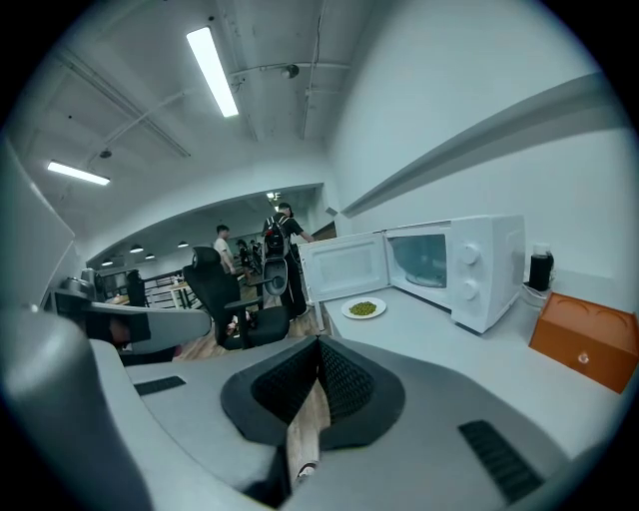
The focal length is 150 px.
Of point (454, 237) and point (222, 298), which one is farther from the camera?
point (222, 298)

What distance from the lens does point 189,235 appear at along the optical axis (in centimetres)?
427.3

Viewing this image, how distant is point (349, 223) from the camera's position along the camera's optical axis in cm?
284.5

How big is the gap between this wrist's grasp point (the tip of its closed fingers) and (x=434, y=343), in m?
0.335

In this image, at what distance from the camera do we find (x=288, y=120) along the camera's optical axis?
2217 mm

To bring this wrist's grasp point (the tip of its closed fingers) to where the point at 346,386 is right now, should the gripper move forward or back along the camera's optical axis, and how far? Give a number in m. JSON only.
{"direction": "back", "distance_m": 0.034}

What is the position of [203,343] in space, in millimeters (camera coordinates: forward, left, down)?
(1607, 1607, 1178)

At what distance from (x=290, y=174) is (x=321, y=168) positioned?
2.151ft

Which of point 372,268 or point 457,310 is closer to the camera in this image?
point 457,310

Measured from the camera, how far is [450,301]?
0.317 metres

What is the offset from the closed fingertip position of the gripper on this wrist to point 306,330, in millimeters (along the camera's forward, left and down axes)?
(1646, 167, 842)

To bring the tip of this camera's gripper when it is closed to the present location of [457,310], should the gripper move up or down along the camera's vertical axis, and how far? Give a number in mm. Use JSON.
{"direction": "down", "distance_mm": 73}

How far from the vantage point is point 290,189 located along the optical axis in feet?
9.392

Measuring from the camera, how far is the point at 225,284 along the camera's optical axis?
3.885 ft

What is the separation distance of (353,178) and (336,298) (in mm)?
1905

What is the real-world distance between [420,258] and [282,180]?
2.804 metres

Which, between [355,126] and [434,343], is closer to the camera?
[434,343]

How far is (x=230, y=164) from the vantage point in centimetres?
244.7

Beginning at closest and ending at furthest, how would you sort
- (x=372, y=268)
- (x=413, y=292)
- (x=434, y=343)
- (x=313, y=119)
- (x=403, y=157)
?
(x=434, y=343) < (x=413, y=292) < (x=372, y=268) < (x=403, y=157) < (x=313, y=119)

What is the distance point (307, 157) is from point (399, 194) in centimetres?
222.0

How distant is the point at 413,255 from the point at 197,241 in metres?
6.012

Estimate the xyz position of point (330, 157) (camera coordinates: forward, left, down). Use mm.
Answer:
(2576, -206, -1935)

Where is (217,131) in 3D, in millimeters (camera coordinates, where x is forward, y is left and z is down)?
(1947, 1875, -2316)

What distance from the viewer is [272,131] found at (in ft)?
7.765

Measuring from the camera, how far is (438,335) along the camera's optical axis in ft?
0.922

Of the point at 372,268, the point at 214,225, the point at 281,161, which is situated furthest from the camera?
the point at 214,225

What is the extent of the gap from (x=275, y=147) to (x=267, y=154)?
0.739 feet
